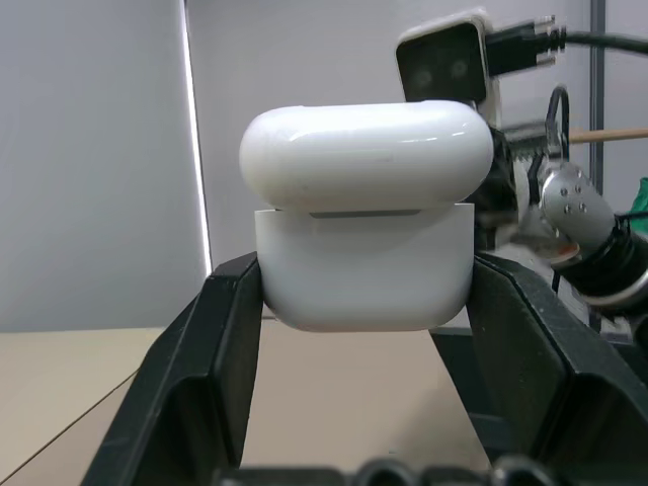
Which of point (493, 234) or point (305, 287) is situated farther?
point (493, 234)

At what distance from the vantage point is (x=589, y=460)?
6.1 centimetres

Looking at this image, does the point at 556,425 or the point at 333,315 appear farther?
the point at 333,315

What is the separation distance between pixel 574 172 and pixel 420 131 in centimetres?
24.1

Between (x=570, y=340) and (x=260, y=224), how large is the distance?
64 mm

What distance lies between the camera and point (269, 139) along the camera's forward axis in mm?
75

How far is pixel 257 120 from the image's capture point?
0.08 metres

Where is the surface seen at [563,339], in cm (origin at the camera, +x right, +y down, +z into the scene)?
(3.7, 1.5, 6.2)

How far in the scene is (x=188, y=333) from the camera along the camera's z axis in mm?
66

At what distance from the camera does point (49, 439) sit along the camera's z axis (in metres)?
0.38

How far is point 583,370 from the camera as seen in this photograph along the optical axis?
0.06 meters

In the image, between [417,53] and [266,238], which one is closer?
[266,238]

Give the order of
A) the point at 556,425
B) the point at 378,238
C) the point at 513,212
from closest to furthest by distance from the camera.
the point at 556,425, the point at 378,238, the point at 513,212

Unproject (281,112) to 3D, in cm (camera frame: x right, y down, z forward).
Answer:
(-0.8, -2.6, 7.8)

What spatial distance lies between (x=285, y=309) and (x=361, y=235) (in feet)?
0.08

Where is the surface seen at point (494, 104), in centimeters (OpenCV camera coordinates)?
(8.6, -7.1, 20.0)

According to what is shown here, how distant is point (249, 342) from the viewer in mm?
85

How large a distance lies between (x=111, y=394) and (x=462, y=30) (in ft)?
1.68

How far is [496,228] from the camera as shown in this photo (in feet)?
0.59

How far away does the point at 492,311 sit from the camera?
8.3 centimetres

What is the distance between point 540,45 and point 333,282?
0.17 meters

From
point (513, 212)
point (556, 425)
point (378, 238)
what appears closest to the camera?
point (556, 425)

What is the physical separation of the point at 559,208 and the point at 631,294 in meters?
0.09
